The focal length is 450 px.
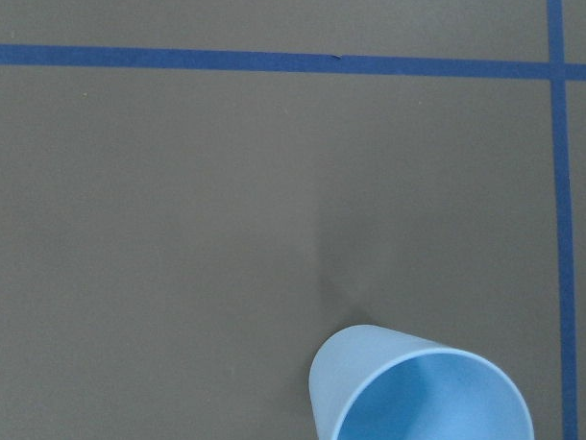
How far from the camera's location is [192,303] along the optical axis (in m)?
0.229

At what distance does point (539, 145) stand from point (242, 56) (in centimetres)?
17.7

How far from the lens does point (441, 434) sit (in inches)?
8.70

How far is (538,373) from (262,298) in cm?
16.7

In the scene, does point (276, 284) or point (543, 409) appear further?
point (543, 409)

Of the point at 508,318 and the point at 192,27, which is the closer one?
the point at 192,27

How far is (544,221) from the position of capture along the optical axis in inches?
10.28

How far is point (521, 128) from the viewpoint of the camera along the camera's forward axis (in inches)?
10.22

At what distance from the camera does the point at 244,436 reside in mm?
231

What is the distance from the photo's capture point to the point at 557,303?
10.30 inches

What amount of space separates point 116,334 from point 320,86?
16.7 centimetres

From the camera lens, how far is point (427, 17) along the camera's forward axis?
25.1 centimetres

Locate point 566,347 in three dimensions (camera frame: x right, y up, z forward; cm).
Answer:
(16.0, -7.5, 26.1)

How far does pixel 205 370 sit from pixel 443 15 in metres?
0.234

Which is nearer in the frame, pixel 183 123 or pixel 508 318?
pixel 183 123

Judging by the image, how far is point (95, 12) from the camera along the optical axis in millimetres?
223

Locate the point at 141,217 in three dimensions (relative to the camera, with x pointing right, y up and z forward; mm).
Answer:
(-77, 1, 225)

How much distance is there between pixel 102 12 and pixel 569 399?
333mm

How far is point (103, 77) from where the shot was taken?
22.3cm

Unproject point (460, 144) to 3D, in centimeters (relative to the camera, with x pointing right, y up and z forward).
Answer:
(9.5, 4.3, 25.3)

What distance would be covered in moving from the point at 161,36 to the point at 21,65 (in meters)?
0.069
